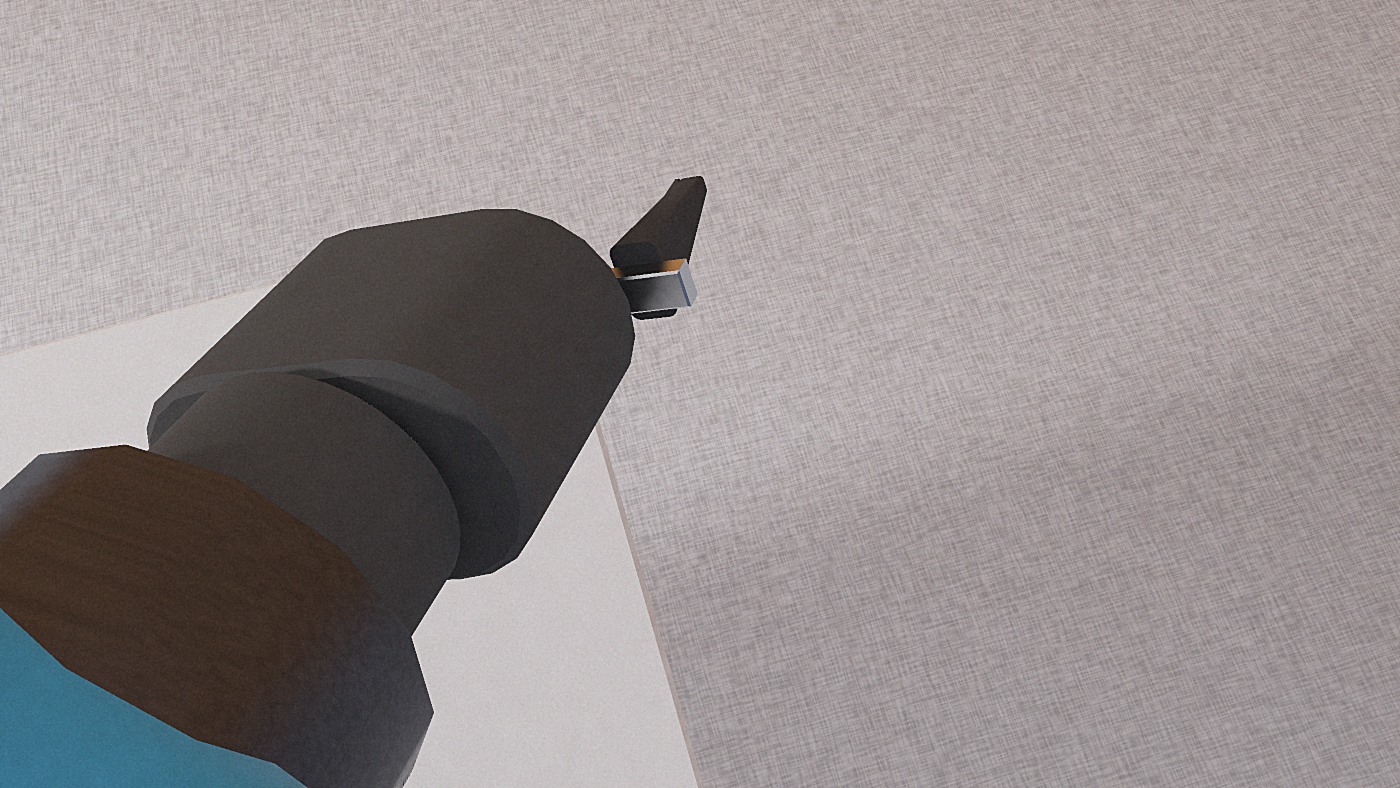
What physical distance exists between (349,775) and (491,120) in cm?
123.4

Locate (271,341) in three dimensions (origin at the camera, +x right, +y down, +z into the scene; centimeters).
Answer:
(-8.0, -1.0, 24.7)

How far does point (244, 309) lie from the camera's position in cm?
48.7

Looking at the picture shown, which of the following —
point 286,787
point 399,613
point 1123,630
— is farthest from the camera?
point 1123,630

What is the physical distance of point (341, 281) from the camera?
0.861 ft

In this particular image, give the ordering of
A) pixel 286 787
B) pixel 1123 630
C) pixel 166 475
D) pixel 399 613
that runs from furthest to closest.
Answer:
1. pixel 1123 630
2. pixel 399 613
3. pixel 166 475
4. pixel 286 787

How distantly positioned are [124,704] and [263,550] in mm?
30

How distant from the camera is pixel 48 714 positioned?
0.495ft

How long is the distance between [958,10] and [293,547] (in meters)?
1.336

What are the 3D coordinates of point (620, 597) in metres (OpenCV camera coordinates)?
(-0.027, 0.068, 0.444)

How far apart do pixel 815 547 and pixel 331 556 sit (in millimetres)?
1013

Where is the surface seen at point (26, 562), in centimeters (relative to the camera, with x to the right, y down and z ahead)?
(-8.9, 2.2, 17.4)

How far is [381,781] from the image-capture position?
196 millimetres

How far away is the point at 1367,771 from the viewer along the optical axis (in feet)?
3.632

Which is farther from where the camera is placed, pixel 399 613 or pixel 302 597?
pixel 399 613

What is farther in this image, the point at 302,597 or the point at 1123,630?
the point at 1123,630

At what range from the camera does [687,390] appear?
1.245 meters

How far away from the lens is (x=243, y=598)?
7.09 inches

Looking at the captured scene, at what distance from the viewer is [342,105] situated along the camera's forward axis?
1371mm

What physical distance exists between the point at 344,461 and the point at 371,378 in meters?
0.018

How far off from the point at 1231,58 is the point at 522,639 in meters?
1.205

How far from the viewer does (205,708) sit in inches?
6.61

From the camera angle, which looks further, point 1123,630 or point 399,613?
point 1123,630
